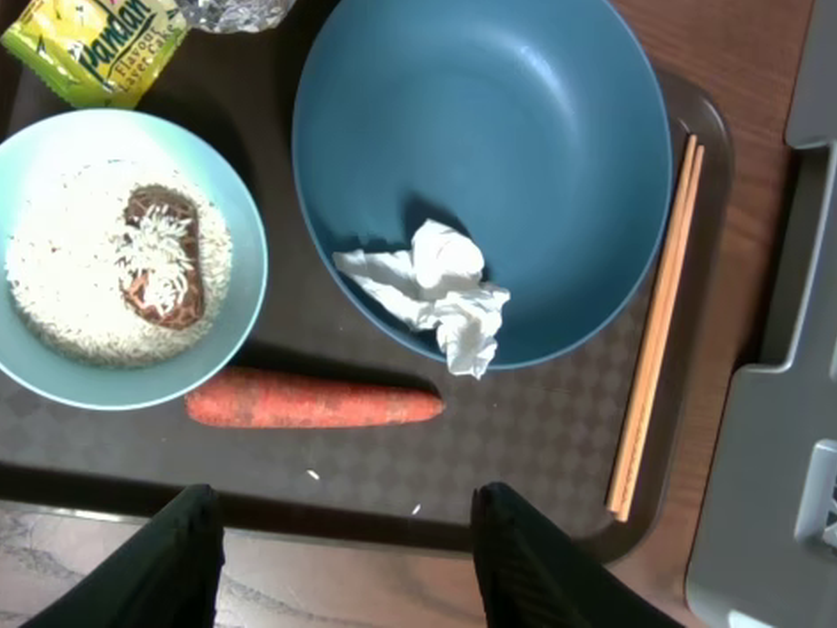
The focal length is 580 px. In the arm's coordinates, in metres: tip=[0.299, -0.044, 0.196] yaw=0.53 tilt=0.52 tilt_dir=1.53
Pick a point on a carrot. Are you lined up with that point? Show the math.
Carrot: at (250, 398)
Going straight down, the gripper lands at: (231, 374)
Error right in the image ≈ 0.009 m
Error up in the image ≈ -0.011 m
Image right, in the arm's axes = (cos(yaw), sin(yaw)) = (cos(0.53), sin(0.53)) = (0.863, 0.506)
Image up, in the arm's axes = (-sin(yaw), cos(yaw)) = (-0.506, 0.863)
Move = error right × image right + error up × image up = 0.009 × (0.863, 0.506) + (-0.011) × (-0.506, 0.863) = (0.013, -0.005) m
Goal = tip + move = (0.299, -0.044) + (0.013, -0.005) = (0.312, -0.049) m
Distance to move = √(0.013² + (-0.005)²) = 0.014 m
Lined up (within 0.02 m)? 0.014 < 0.02, so yes
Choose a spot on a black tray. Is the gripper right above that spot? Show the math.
Black tray: at (366, 485)
Going straight down, the gripper lands at: (231, 374)
Error right in the image ≈ 0.075 m
Error up in the image ≈ -0.066 m
Image right, in the arm's axes = (cos(yaw), sin(yaw)) = (cos(0.53), sin(0.53)) = (0.863, 0.506)
Image up, in the arm's axes = (-sin(yaw), cos(yaw)) = (-0.506, 0.863)
Move = error right × image right + error up × image up = 0.075 × (0.863, 0.506) + (-0.066) × (-0.506, 0.863) = (0.098, -0.019) m
Goal = tip + move = (0.299, -0.044) + (0.098, -0.019) = (0.397, -0.063) m
Distance to move = √(0.098² + (-0.019)²) = 0.100 m
Lined up (within 0.02 m)? 0.100 ≥ 0.02, so no
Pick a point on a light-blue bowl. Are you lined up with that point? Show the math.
Light-blue bowl: at (89, 137)
Going straight down, the gripper lands at: (231, 374)
Error right in the image ≈ -0.060 m
Error up in the image ≈ 0.102 m
Image right, in the arm's axes = (cos(yaw), sin(yaw)) = (cos(0.53), sin(0.53)) = (0.863, 0.506)
Image up, in the arm's axes = (-sin(yaw), cos(yaw)) = (-0.506, 0.863)
Move = error right × image right + error up × image up = -0.060 × (0.863, 0.506) + 0.102 × (-0.506, 0.863) = (-0.103, 0.058) m
Goal = tip + move = (0.299, -0.044) + (-0.103, 0.058) = (0.196, 0.014) m
Distance to move = √((-0.103)² + 0.058²) = 0.118 m
Lined up (within 0.02 m)? 0.118 ≥ 0.02, so no
